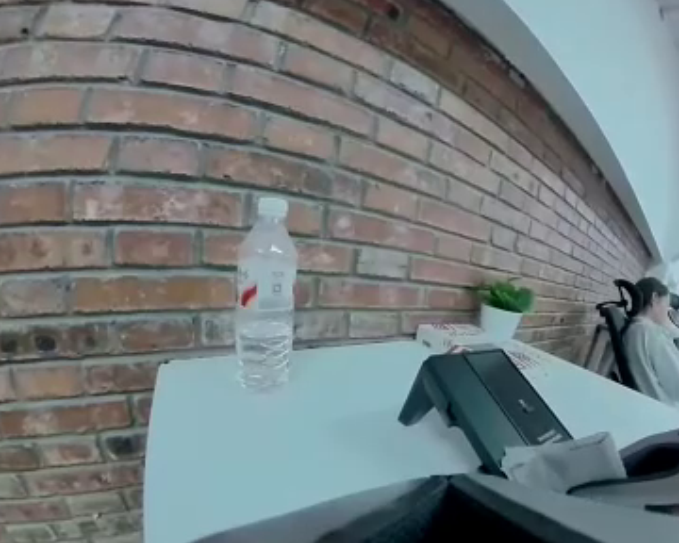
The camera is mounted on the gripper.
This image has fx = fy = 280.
Depth to pixel (581, 183), please. [centimetres]

83.1 cm

Please report how much more distance separates the camera from pixel (564, 468) than from pixel (649, 476). [centimetres]

4.9 cm

Does pixel (208, 410) sit beyond the 10 cm mark from the camera? (yes/no)

yes

I'd like to know how much farther pixel (185, 281) is than the telephone near (487, 394) from where the camera is. [centimetres]

20.0 cm

how far away is pixel (521, 351) from the camera in this shot
[centimetres]

51.8 cm

Pixel (446, 144) is less than 26 cm from camera, true? (yes/no)

no

